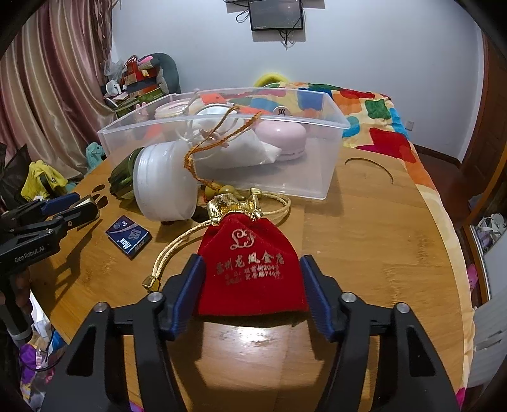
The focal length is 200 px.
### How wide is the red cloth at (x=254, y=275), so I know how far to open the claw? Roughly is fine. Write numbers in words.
two inches

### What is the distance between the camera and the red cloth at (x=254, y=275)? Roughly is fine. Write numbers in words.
four inches

